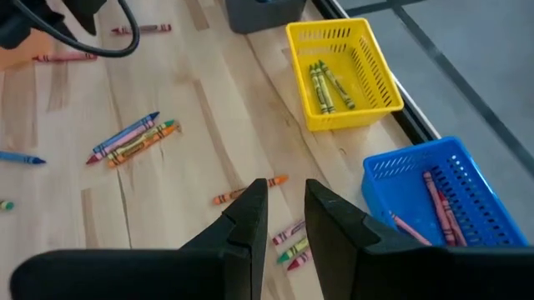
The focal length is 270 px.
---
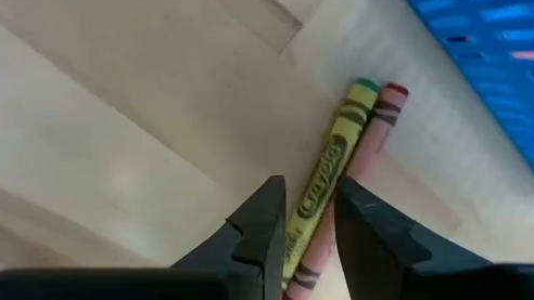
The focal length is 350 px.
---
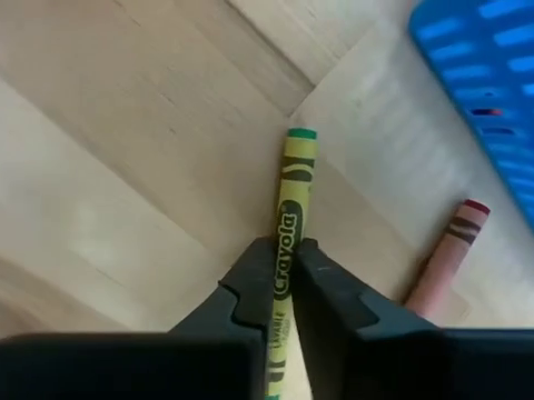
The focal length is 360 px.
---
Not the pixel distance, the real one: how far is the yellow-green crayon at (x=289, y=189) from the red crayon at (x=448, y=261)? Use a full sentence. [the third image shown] The straight-line distance between the yellow-green crayon at (x=289, y=189) and the red crayon at (x=448, y=261) is 6 cm.
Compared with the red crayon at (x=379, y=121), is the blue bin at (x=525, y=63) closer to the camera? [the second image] Yes.
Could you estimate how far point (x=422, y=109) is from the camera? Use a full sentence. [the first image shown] Point (x=422, y=109) sits 138 cm from the camera.
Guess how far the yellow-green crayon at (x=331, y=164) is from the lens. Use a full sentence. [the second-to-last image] Seen from the camera, the yellow-green crayon at (x=331, y=164) lies at a depth of 11 cm.
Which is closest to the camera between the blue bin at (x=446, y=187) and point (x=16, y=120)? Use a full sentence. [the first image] When the blue bin at (x=446, y=187) and point (x=16, y=120) are compared by distance to the camera, the closer is the blue bin at (x=446, y=187).
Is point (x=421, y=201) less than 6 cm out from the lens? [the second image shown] No.
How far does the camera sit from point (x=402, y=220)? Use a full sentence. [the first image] The estimated depth of point (x=402, y=220) from the camera is 30 cm.
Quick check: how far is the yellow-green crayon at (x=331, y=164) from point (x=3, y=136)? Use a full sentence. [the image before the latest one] The Euclidean distance from the yellow-green crayon at (x=331, y=164) to point (x=3, y=136) measures 10 cm.
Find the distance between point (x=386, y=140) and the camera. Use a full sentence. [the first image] Point (x=386, y=140) lies at roughly 35 cm from the camera.
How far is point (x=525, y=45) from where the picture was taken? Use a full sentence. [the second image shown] Point (x=525, y=45) appears at a camera distance of 8 cm.
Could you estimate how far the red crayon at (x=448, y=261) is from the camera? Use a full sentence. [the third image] From the lens, the red crayon at (x=448, y=261) is about 12 cm away.
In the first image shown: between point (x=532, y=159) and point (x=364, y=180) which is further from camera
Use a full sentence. Checking point (x=532, y=159) against point (x=364, y=180), the farther from the camera turns out to be point (x=532, y=159).
